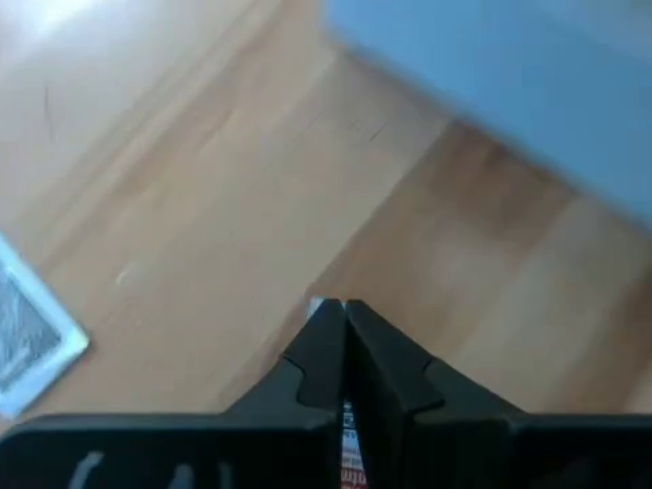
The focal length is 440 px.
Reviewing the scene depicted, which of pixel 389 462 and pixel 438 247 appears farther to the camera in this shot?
pixel 438 247

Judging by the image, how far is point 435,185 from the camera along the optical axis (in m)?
0.142

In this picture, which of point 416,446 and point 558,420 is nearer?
point 558,420

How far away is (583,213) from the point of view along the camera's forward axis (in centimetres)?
13.9

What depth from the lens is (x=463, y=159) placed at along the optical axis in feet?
0.475

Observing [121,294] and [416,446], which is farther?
[121,294]

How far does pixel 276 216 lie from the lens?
140 mm

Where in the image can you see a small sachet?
[348, 433]

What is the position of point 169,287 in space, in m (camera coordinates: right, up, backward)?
(-0.049, -0.013, -0.134)

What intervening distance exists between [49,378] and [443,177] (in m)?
0.136

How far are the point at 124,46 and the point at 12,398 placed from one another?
12.4cm

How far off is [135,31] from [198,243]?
8.7 centimetres

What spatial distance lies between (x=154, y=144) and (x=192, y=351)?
0.232 feet

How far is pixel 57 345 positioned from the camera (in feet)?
0.423

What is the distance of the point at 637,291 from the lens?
0.133 metres

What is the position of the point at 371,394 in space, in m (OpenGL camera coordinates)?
(0.008, -0.027, -0.078)

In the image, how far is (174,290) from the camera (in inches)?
5.26

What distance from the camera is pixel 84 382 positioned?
0.126m
